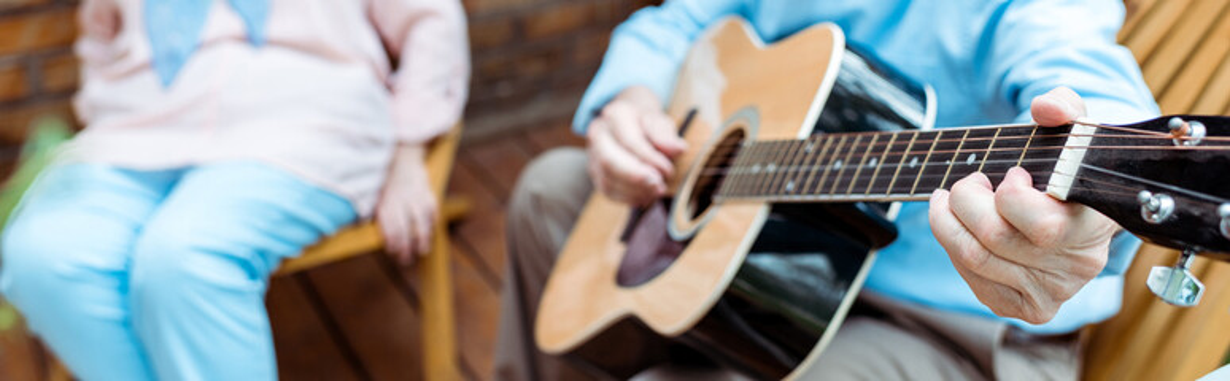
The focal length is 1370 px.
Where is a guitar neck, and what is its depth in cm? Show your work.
Pixel: (884, 162)
Opposite edges: (703, 175), (1062, 146)
Size in the image = √((1062 - 703)² + (175 - 146)²) = 360 px
True size ≈ 27.0 cm
Depth = focal length × true size / size in the image = 1370 × 27.0 / 360 = 102.8 cm
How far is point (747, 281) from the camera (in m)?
1.14
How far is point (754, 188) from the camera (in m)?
1.15
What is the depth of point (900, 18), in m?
1.22
